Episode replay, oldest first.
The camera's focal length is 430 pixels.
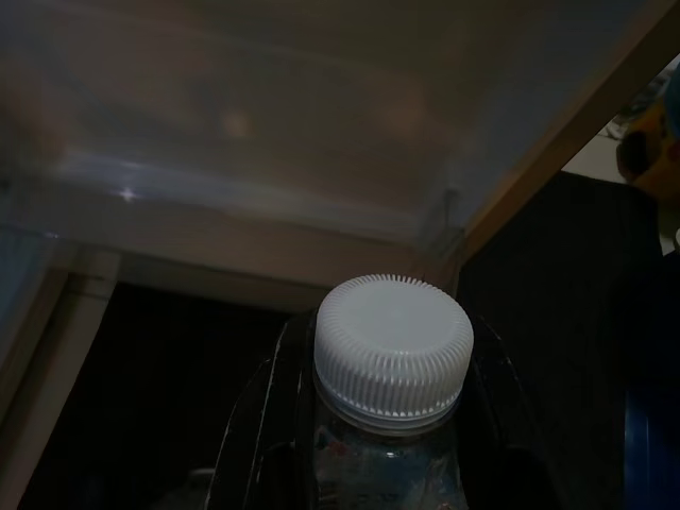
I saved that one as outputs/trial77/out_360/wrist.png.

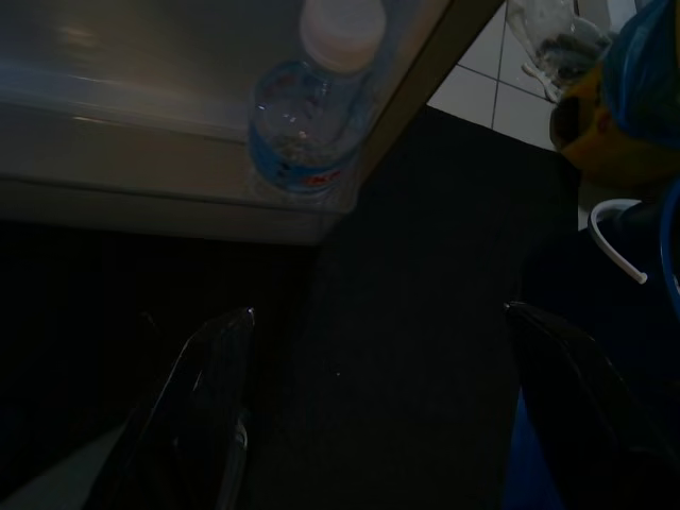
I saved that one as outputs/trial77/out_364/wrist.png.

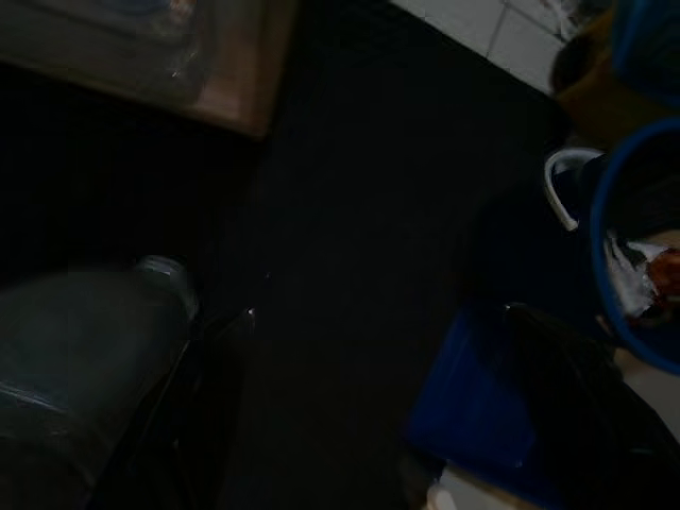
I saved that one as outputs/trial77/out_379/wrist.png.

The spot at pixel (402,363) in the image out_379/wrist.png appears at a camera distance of 0.491 meters.
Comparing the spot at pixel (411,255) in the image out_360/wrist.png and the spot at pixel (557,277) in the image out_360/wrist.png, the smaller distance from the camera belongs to the spot at pixel (411,255) in the image out_360/wrist.png.
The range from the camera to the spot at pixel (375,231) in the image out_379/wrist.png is 0.487 meters.
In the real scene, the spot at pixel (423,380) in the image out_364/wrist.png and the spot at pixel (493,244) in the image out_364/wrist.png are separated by 0.194 meters, point to point.
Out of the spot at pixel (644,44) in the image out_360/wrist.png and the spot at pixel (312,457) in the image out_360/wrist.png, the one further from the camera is the spot at pixel (644,44) in the image out_360/wrist.png.
